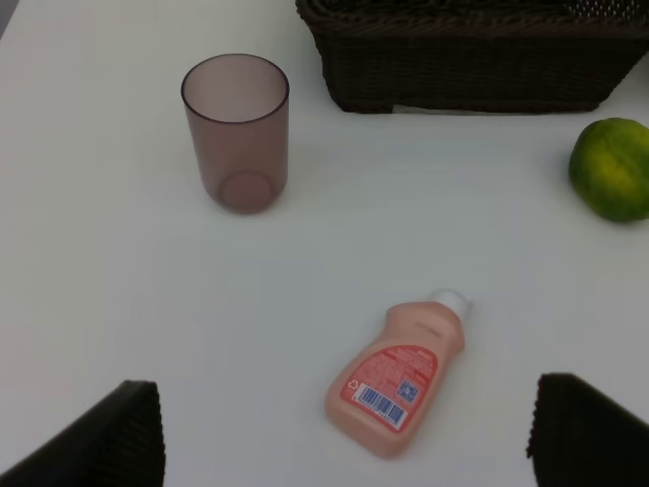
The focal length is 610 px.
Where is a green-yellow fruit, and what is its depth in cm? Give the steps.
Location: (609, 159)
Endpoints: (608, 119), (608, 218)
Size in pixels = 218 - 119 = 99 px
True size: about 7.5 cm
Depth = focal length * true size / size in pixels = 610 * 7.5 / 99 = 46.2 cm
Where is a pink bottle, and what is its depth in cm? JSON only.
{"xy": [379, 400], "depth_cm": 35.4}
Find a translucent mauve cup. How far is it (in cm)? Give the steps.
Location: (235, 93)
Endpoints: (235, 54), (235, 211)
Size in pixels = 211 - 54 = 157 px
True size: about 11.1 cm
Depth = focal length * true size / size in pixels = 610 * 11.1 / 157 = 43.1 cm
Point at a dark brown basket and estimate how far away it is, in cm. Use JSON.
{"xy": [519, 56], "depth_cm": 47.3}
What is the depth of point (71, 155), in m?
0.488
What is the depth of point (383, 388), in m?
0.357
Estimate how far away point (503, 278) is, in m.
0.443
